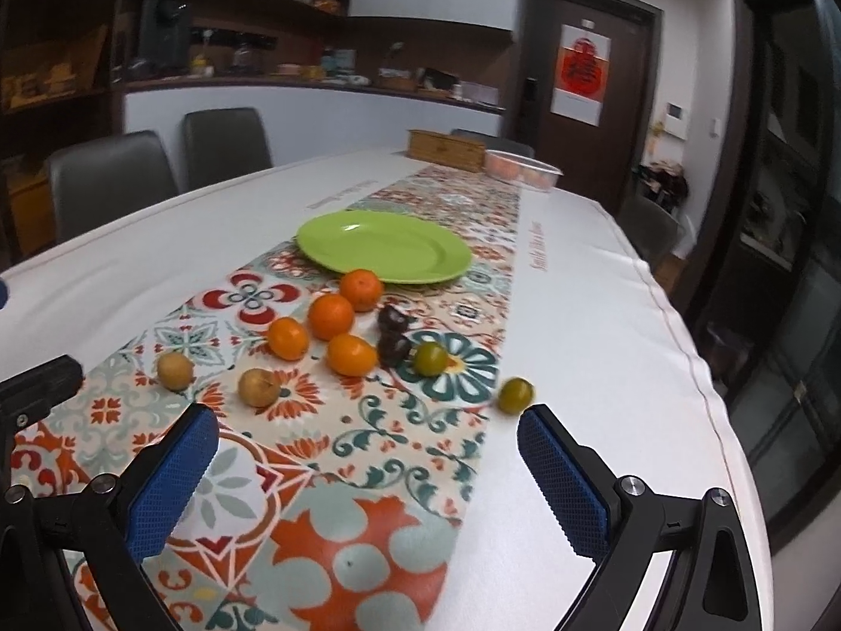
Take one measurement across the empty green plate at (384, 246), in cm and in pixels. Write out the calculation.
True size ≈ 21.7 cm
Edges: (298, 228), (470, 264)
Apparent size = sqrt((470 - 298)^2 + (264 - 228)^2) = 176 px
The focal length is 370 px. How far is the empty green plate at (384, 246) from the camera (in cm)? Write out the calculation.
Distance from the camera = focal length * true size / apparent size = 370 * 21.7 / 176 = 45.6 cm
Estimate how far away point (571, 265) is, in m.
0.53
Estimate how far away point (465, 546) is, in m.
0.16
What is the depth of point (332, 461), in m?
0.20
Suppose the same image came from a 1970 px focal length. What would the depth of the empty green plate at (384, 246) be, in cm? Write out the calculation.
Distance from the camera = focal length * true size / apparent size = 1970 * 21.7 / 176 = 242.9 cm
